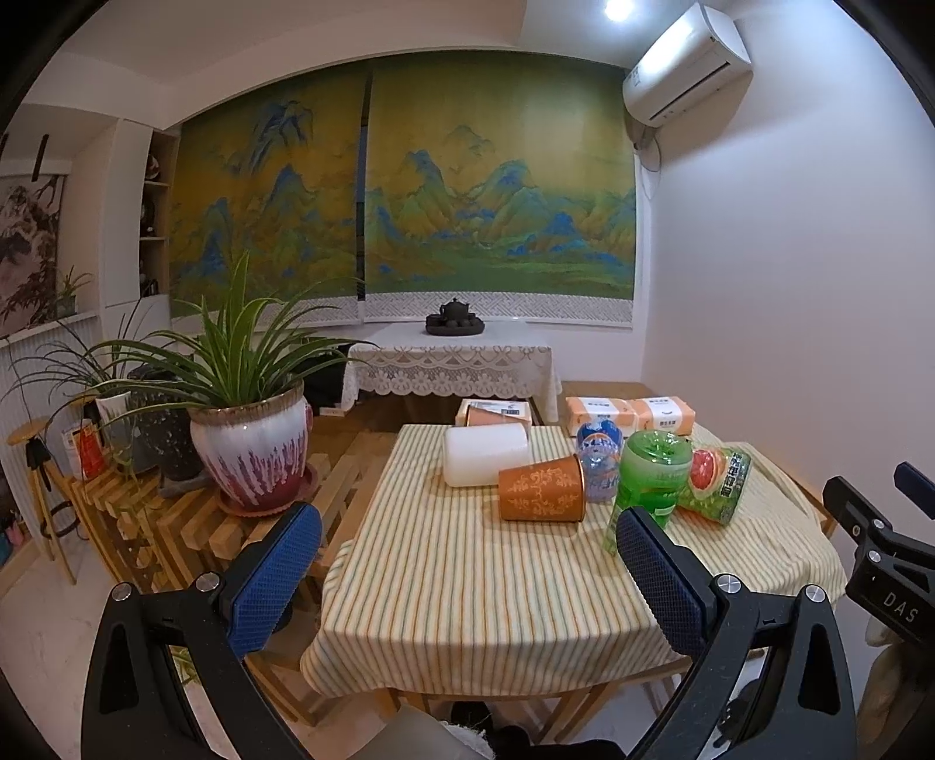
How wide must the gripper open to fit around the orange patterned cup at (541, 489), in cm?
around 6 centimetres
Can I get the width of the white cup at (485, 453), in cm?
around 7 centimetres
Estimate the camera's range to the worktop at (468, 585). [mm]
around 285 millimetres
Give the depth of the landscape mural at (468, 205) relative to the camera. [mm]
around 1688 millimetres
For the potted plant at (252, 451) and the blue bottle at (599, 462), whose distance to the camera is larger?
the blue bottle
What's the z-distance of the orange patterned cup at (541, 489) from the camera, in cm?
around 34 centimetres
